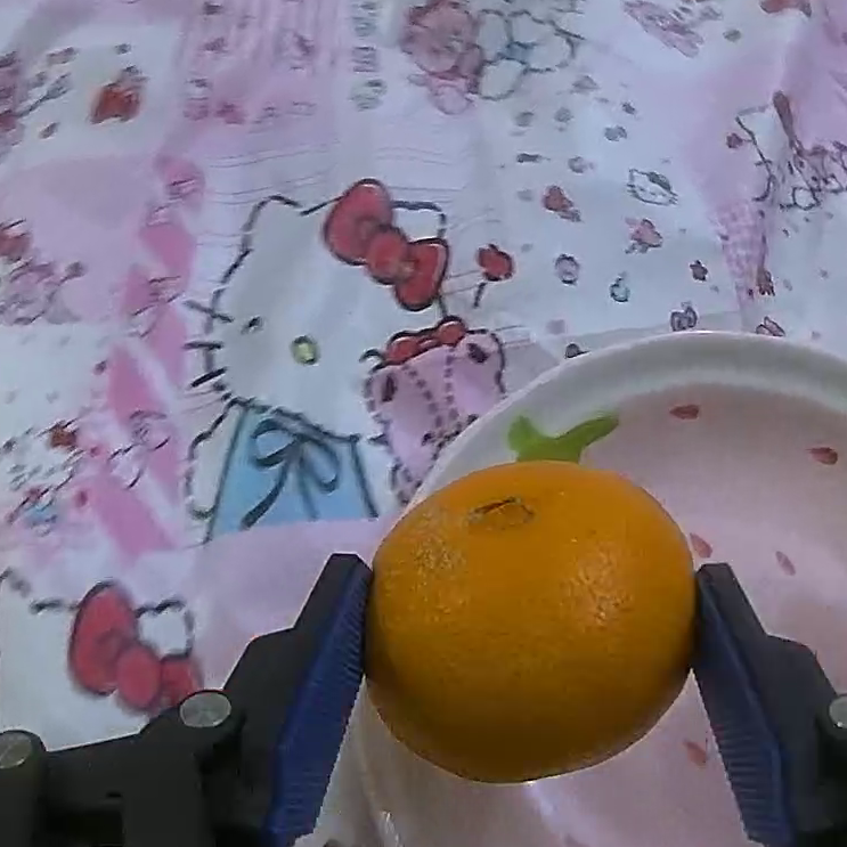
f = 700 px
**Question:** Quick one: is the big orange at (532, 600) under 0.04 metres wide?
**Answer:** No

